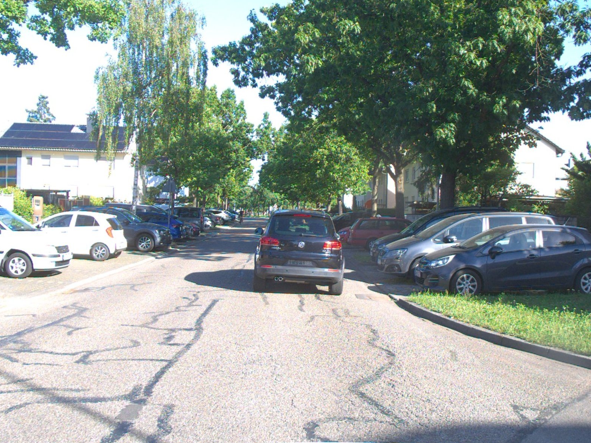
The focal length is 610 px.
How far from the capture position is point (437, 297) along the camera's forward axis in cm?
1141

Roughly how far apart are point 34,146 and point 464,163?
46.6m

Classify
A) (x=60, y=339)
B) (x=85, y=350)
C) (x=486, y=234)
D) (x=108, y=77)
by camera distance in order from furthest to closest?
(x=108, y=77) > (x=486, y=234) > (x=60, y=339) > (x=85, y=350)

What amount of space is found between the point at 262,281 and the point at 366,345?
458 cm

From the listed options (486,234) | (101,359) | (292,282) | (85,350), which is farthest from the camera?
(486,234)

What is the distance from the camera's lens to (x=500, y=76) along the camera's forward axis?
17.6 metres

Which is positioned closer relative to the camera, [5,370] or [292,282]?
[5,370]

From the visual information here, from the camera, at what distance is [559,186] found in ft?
147

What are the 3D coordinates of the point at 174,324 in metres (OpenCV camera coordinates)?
(-1.71, 1.39, 8.63)

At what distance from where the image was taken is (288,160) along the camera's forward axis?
6203 centimetres

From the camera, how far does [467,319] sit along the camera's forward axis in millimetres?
9321

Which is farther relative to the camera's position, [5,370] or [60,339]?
[60,339]

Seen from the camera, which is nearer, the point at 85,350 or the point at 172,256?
the point at 85,350

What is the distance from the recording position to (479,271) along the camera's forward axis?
12.5 meters

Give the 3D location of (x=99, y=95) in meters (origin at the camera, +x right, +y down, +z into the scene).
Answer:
(-8.21, -5.01, 25.46)

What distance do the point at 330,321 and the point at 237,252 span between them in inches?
620

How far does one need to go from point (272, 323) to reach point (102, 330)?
2344 millimetres

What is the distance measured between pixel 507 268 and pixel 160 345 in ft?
25.6

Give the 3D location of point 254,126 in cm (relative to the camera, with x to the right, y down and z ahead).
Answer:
(-390, -858, 5745)

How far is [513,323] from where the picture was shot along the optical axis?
341 inches

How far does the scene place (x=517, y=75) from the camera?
17.5m

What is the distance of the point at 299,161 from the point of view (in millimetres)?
62666

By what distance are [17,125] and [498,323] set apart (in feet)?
198
